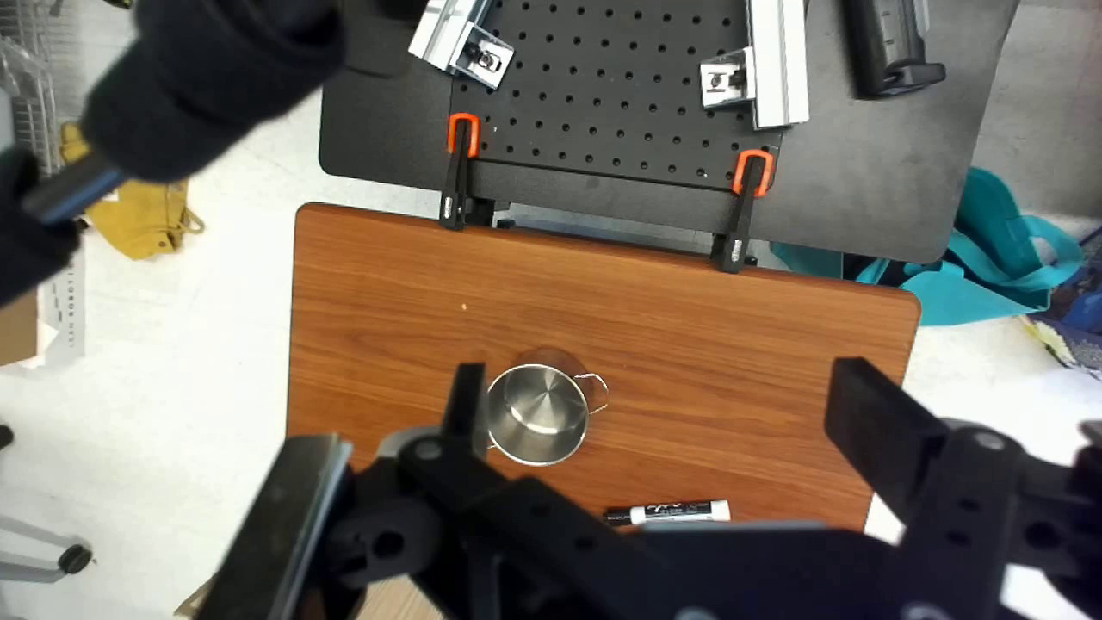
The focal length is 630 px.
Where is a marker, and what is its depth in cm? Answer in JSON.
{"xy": [686, 511], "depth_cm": 61.6}
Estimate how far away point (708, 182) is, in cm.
54.1
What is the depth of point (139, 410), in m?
1.677
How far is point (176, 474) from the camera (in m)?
1.695
